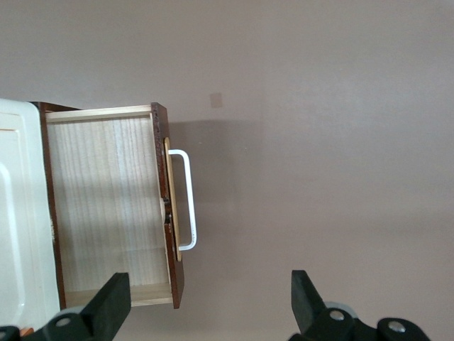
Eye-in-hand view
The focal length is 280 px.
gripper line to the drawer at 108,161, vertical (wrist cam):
Up by 1.0 inches
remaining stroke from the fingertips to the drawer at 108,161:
11.6 inches
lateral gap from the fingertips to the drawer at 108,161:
Left by 7.2 inches
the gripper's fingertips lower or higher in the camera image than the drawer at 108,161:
Lower
